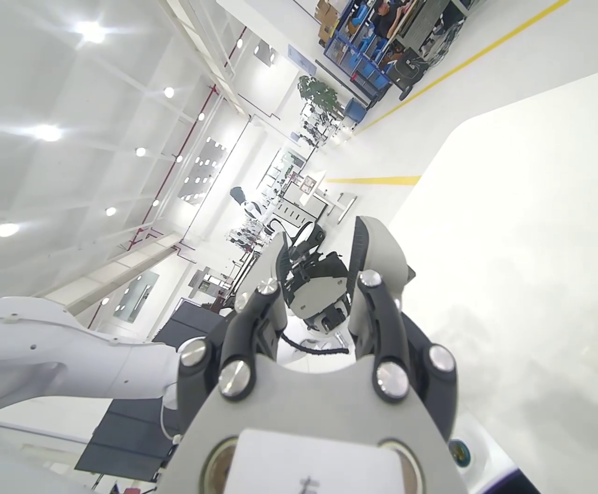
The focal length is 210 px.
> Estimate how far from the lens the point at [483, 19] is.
That's 93.3 in.
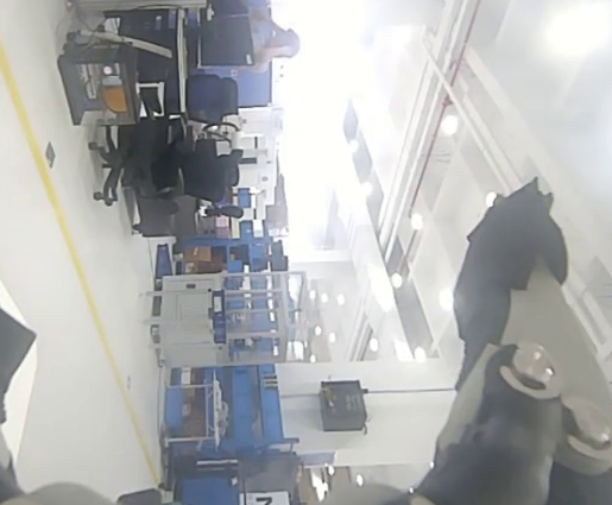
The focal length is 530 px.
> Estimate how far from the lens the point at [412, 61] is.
That's 249.9 in.
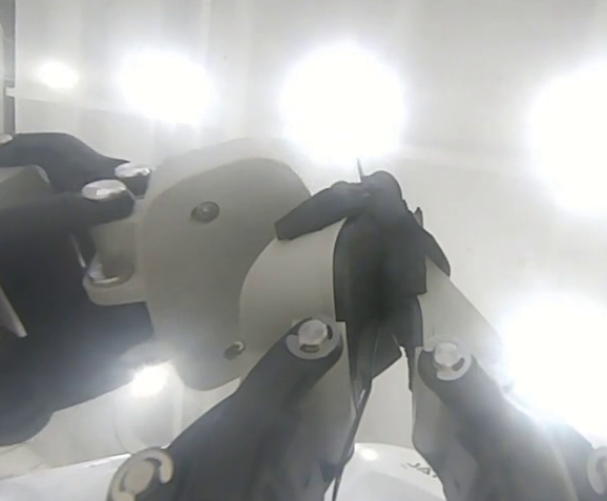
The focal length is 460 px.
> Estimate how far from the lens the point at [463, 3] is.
That's 96.6 in.
